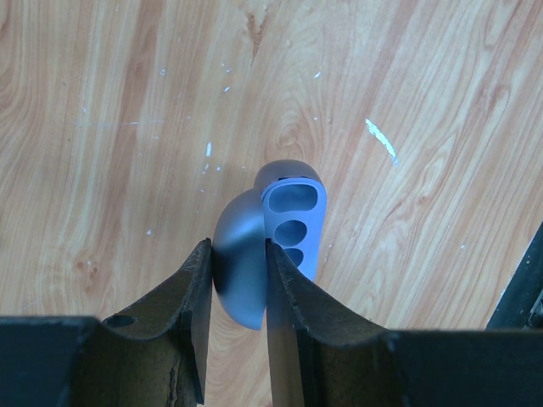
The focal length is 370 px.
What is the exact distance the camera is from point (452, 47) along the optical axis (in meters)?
0.21

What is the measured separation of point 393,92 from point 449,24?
4.6cm

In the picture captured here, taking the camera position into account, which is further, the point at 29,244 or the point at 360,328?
the point at 29,244

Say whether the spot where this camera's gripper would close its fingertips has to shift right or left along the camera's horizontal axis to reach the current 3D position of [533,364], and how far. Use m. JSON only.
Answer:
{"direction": "right", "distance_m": 0.036}

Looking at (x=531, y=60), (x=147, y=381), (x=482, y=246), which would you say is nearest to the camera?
(x=147, y=381)

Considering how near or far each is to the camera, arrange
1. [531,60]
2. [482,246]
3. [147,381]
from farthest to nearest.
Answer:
[482,246]
[531,60]
[147,381]

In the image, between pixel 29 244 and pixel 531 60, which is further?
pixel 29 244

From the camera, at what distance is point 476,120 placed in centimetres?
22.4

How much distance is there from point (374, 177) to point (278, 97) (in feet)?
0.25

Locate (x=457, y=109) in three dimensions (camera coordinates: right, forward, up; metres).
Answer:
(0.109, 0.223, 0.055)

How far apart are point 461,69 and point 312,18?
0.09 meters

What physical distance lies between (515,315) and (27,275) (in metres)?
0.34

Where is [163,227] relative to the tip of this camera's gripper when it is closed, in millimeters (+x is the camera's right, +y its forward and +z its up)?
(-60, 94, 3)

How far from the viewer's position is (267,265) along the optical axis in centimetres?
13.3

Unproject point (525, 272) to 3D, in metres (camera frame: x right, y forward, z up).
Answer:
(0.171, 0.259, -0.047)

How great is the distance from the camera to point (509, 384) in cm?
3.3

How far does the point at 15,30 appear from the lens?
0.21 meters

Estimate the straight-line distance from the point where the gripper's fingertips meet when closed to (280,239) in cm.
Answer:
1.7

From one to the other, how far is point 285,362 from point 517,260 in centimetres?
21.9

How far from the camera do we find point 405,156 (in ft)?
0.75

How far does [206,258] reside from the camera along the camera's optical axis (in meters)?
0.12

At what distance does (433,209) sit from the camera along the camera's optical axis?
0.779 feet

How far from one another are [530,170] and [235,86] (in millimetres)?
184

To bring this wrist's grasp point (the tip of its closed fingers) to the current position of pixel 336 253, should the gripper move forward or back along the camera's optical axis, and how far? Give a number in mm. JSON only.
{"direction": "forward", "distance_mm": 97}

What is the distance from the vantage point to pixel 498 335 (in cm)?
3.6

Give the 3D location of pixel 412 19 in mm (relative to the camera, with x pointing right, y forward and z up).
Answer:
(79, 212, 103)

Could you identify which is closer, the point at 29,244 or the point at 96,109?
the point at 96,109
